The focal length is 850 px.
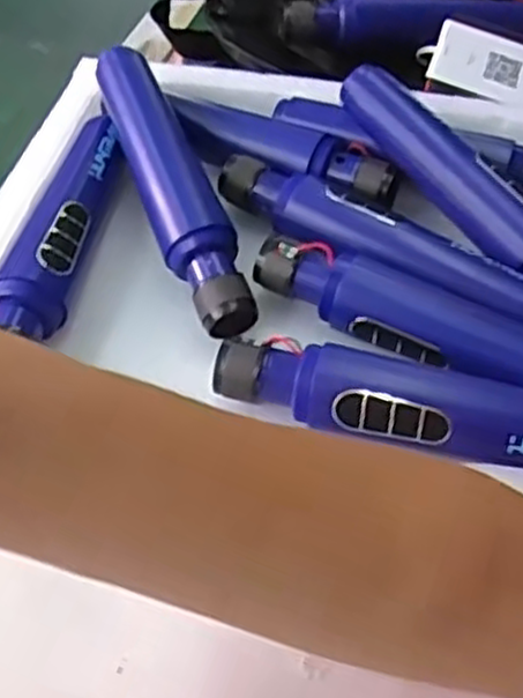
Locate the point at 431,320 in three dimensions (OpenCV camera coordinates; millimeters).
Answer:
(81, -14, 402)

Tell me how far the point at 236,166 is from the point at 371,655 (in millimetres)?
282

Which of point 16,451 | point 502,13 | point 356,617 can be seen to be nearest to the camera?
point 16,451

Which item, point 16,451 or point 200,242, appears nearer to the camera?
point 16,451

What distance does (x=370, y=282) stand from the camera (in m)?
0.407

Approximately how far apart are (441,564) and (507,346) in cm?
15.5

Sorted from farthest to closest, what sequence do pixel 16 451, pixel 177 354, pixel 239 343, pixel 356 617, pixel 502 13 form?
pixel 502 13, pixel 177 354, pixel 239 343, pixel 356 617, pixel 16 451

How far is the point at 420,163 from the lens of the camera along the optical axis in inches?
17.75

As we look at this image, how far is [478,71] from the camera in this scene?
0.548m

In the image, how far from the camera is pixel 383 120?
0.460 meters

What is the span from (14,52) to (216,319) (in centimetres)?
36.9

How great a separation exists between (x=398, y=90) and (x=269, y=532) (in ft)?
0.999

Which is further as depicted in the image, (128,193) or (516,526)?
(128,193)

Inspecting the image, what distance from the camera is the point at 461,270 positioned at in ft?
1.389

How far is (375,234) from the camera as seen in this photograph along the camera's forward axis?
43.7 cm

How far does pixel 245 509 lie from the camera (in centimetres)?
23.5

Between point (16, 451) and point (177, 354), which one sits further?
point (177, 354)

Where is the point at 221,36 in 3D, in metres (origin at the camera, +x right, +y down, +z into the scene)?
(-0.029, -0.221, 0.587)

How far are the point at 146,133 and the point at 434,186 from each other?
160 millimetres

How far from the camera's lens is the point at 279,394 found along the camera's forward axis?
388mm

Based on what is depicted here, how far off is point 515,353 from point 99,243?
0.217 m

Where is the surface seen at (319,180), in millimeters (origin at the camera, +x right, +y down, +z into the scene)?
(31, -91, 455)

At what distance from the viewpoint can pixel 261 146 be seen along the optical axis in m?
0.489
